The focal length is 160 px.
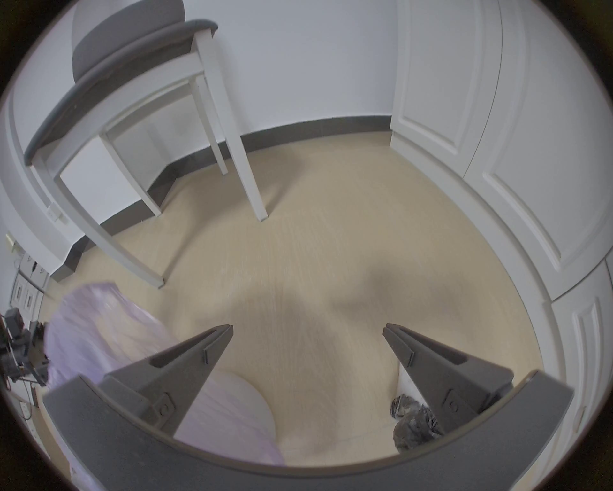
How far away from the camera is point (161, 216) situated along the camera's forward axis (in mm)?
524

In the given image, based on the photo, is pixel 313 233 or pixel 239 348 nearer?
pixel 239 348

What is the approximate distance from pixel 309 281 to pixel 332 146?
0.627 m

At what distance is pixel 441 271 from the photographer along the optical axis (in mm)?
296

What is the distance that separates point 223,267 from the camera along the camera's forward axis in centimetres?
36.1

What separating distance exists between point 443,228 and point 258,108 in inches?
32.43

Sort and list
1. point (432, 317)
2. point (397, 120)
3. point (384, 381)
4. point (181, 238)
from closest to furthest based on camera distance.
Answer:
point (384, 381), point (432, 317), point (181, 238), point (397, 120)

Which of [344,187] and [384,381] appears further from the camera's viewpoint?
[344,187]

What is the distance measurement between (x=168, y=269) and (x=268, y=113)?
0.725 metres

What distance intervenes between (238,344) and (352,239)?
0.320m

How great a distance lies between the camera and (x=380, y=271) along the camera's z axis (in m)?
0.317

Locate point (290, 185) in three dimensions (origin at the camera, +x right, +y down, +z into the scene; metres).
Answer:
(-0.049, -0.192, 0.512)

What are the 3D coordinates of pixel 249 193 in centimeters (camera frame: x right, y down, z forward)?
(-13.1, -11.9, 35.9)

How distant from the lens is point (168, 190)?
2.075ft

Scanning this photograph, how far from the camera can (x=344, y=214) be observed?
1.368ft

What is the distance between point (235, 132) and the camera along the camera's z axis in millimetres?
251

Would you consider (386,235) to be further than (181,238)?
No

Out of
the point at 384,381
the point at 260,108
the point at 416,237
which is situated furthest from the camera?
the point at 260,108

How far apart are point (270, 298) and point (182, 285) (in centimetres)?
23.5

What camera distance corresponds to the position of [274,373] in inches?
9.05

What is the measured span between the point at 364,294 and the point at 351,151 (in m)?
0.596

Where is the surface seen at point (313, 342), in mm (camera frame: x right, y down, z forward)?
(12, 163, 255)

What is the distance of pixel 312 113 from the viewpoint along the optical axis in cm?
64.2
